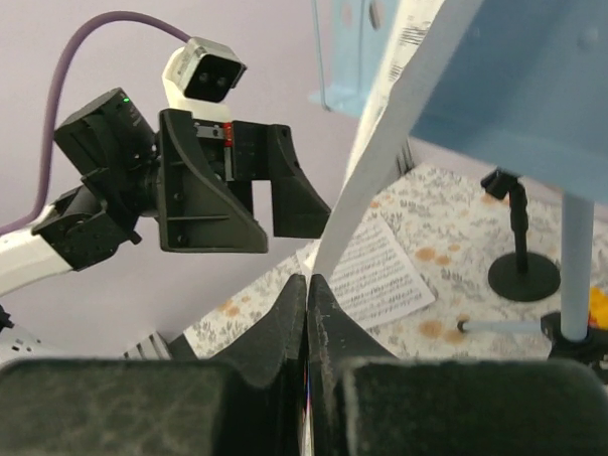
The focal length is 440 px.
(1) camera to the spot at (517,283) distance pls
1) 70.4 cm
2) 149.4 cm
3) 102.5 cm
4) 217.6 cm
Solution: 1
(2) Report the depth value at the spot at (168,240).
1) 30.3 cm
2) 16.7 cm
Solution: 1
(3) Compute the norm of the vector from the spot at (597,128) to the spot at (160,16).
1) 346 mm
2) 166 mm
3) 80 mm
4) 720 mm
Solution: 4
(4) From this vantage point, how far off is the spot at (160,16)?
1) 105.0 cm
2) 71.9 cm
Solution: 2
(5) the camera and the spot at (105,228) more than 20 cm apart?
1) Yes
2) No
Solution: 1
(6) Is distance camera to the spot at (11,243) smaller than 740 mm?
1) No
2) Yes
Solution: 2
